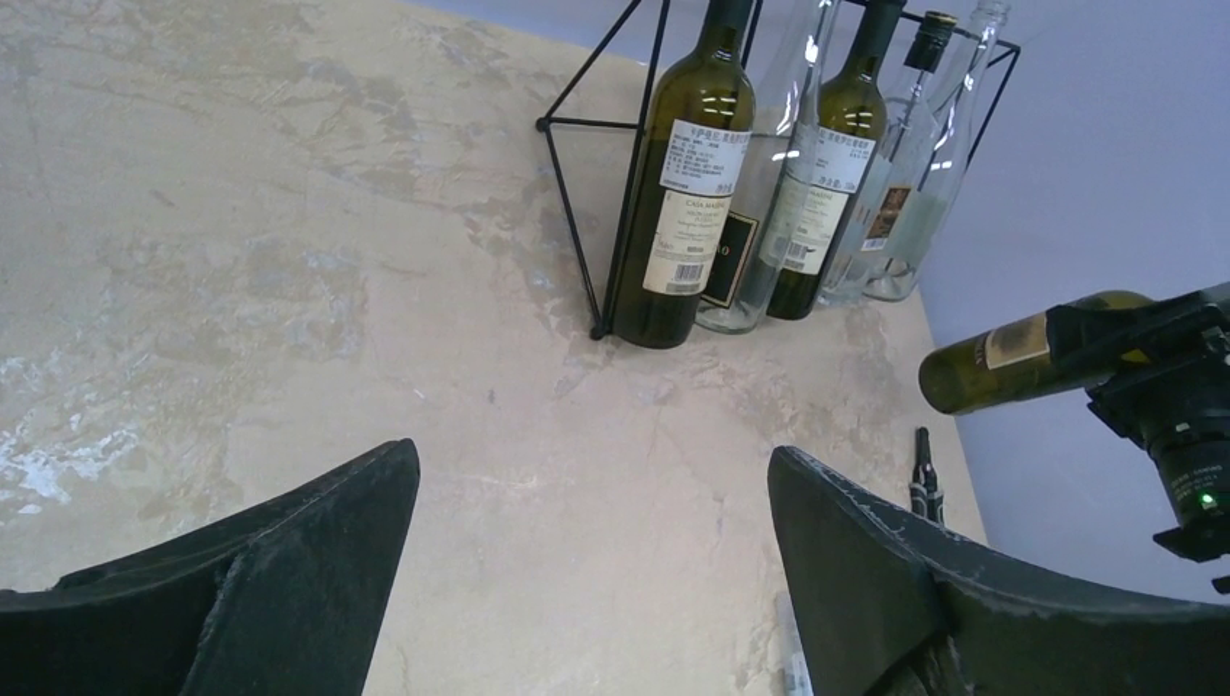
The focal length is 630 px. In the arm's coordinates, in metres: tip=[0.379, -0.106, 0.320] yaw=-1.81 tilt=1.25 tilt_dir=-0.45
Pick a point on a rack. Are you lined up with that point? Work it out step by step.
Rack: pixel (604, 326)
Going straight down, the gripper lands at: (345, 528)
Gap right in the picture ≈ 0.171 m
Gap up in the picture ≈ 0.166 m
Picture right, in the arm's axes = (cos(yaw), sin(yaw)) = (cos(-1.81), sin(-1.81)) = (-0.237, -0.972)
Picture up, in the arm's axes = (-sin(yaw), cos(yaw)) = (0.972, -0.237)
Move = gap right * picture right + gap up * picture up = 0.171 * (-0.237, -0.972) + 0.166 * (0.972, -0.237) = (0.121, -0.206) m
Target = tip + move = (0.379, -0.106) + (0.121, -0.206) = (0.500, -0.312) m
Length of the move = sqrt(0.121^2 + (-0.206)^2) = 0.239 m
Lined up (within 0.02 m)? 0.239 >= 0.02, so no
